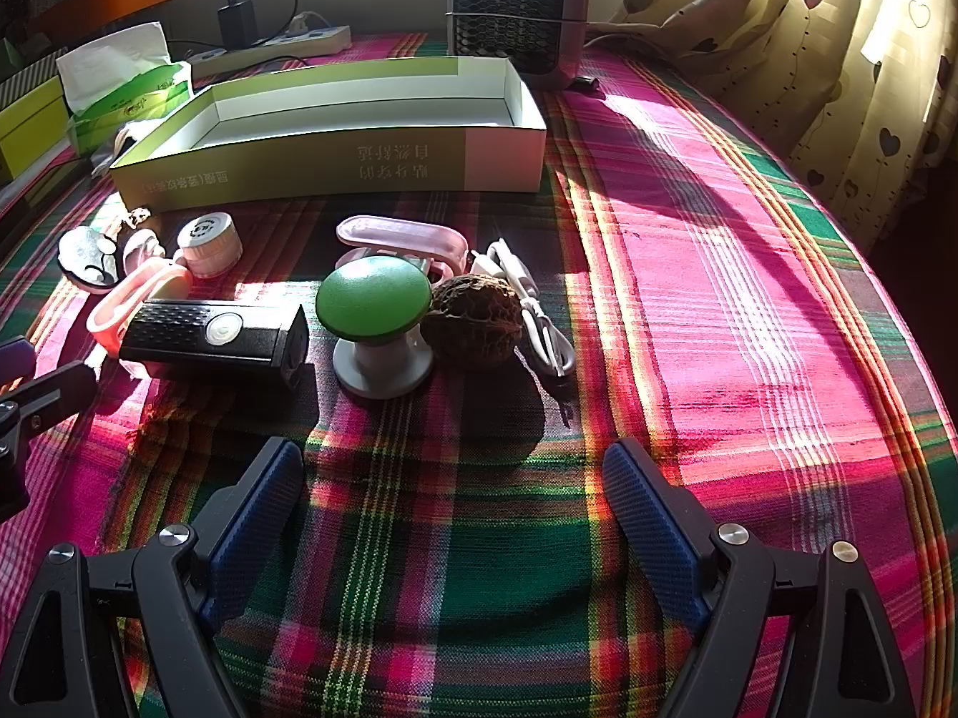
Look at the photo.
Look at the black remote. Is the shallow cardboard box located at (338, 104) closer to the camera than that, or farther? farther
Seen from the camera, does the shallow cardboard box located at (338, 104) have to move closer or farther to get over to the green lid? closer
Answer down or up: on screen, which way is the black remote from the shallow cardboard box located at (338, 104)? down
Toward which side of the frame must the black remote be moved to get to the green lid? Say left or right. right
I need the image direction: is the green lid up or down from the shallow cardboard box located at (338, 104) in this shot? down
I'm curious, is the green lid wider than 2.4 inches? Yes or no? no
